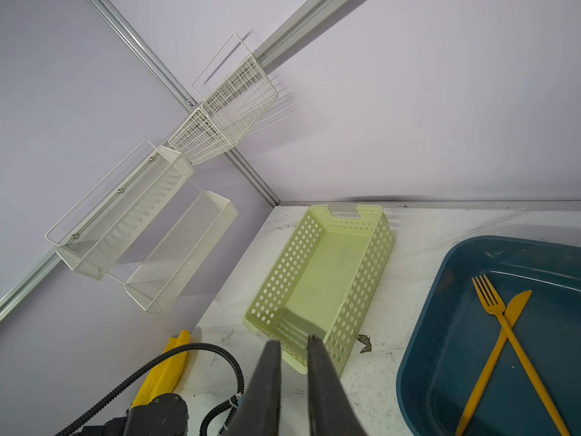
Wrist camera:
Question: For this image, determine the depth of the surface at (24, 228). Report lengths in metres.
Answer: approximately 0.553 metres

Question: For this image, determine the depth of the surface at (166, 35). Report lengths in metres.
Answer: approximately 0.585 metres

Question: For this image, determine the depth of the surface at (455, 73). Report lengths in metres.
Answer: approximately 0.325 metres

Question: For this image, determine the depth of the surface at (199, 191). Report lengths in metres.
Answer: approximately 0.781 metres

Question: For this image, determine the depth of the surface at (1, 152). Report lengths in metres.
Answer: approximately 0.524 metres

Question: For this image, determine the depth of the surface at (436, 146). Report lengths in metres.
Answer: approximately 0.420 metres

